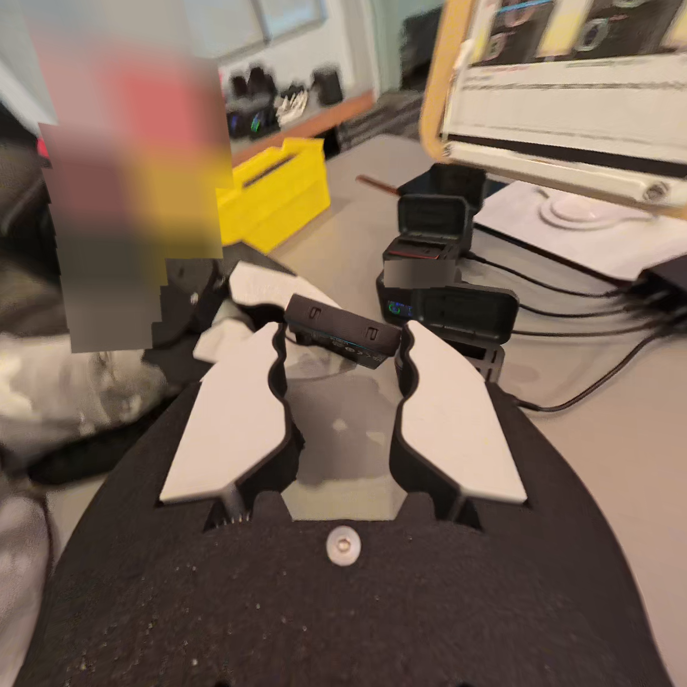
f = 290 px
[request] How far into the scene is the battery at (345, 327), counting from the camera? Measure in millimetres. A rough figure will do. Use a full sentence.
[reply] Relative to the camera, the battery at (345, 327) sits at a depth of 137 mm.
[request] The open charger at (468, 320) closer than the yellow bin at (275, 189)? Yes or no?
[reply] Yes
[request] camera to the spot at pixel (453, 461) longer than camera to the spot at pixel (307, 196)? Yes or no?
[reply] No
